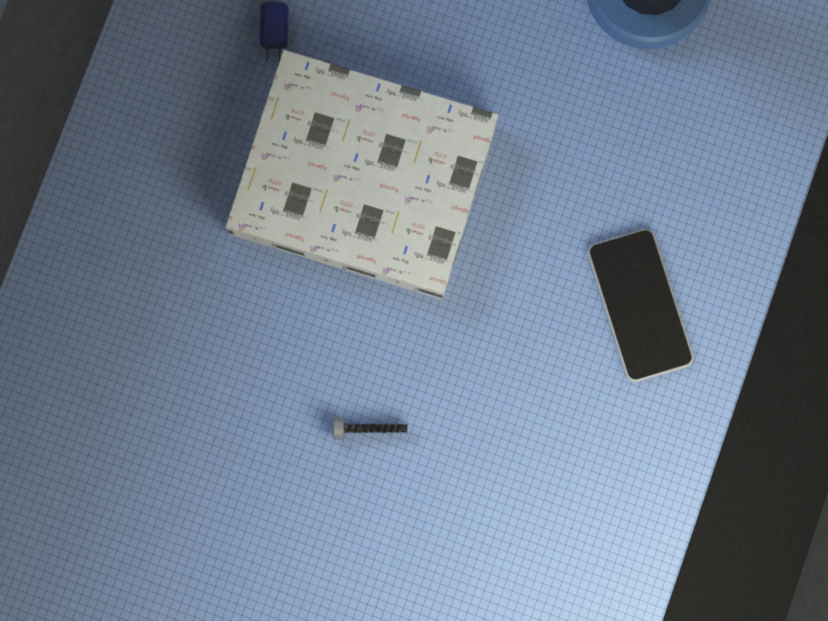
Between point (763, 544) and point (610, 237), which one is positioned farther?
point (763, 544)

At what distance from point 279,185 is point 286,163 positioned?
0.076 feet

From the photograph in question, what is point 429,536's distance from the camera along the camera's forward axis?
76.48 inches

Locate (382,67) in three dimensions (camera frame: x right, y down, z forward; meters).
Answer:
(-0.033, -0.250, 2.006)

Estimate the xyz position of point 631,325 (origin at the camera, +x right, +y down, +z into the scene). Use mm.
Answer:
(219, 15, 1962)

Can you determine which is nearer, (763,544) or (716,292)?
(716,292)

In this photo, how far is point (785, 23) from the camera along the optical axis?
201.2cm

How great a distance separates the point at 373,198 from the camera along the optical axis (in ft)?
6.356

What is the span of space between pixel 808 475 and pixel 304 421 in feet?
3.767

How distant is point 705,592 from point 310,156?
3.891 feet

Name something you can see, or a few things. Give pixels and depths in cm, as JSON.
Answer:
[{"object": "phone", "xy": [640, 305], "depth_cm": 196.5}, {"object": "box", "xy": [362, 174], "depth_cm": 194.1}]

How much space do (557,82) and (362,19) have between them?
21.1 centimetres

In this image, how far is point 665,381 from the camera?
1.963 metres

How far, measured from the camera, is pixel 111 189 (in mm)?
1988

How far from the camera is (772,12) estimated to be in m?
2.014

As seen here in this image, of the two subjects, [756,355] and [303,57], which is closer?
[303,57]

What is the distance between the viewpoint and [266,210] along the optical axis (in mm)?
1936

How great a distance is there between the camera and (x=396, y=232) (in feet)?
6.342
